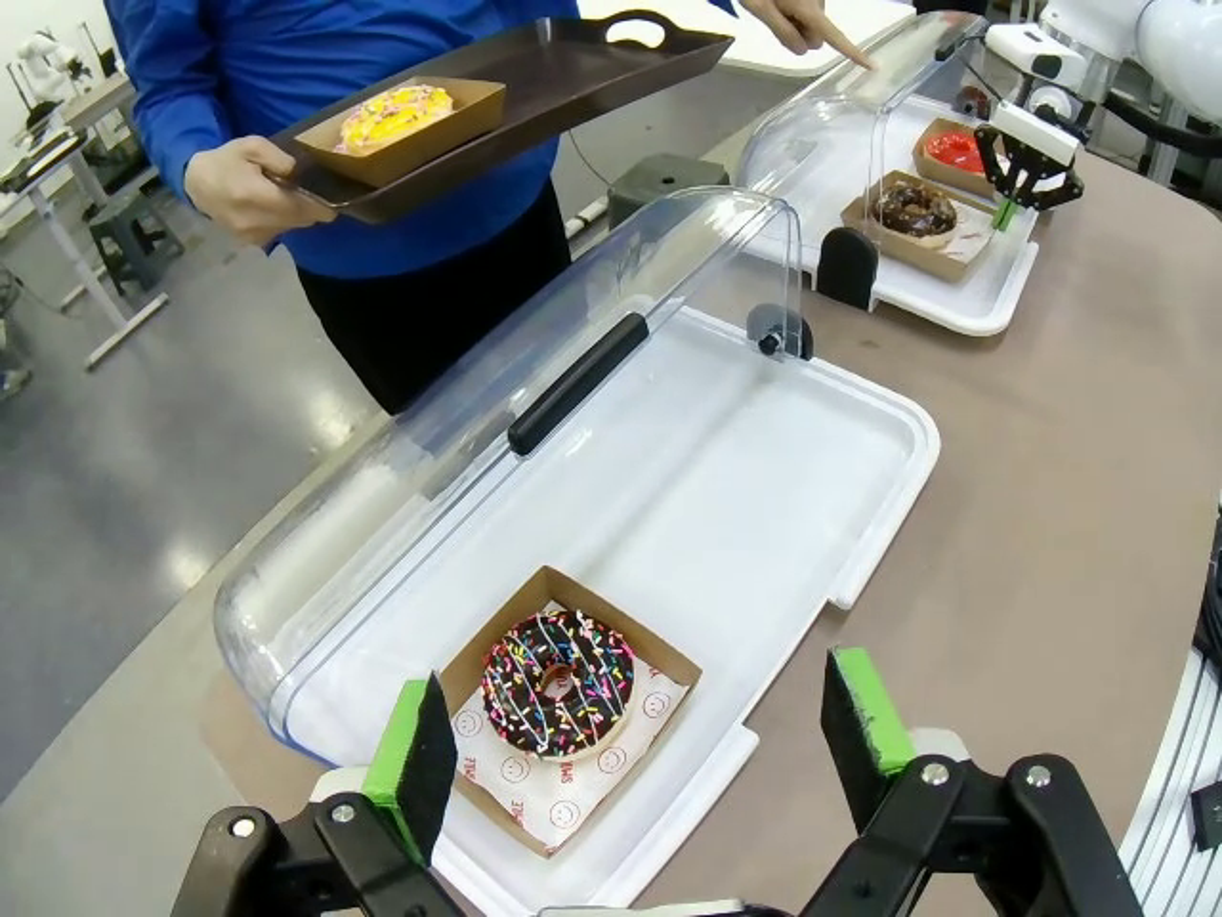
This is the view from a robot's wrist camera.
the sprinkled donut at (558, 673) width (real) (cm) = 9
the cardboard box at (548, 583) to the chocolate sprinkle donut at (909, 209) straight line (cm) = 52
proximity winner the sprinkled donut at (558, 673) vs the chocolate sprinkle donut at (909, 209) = sprinkled donut
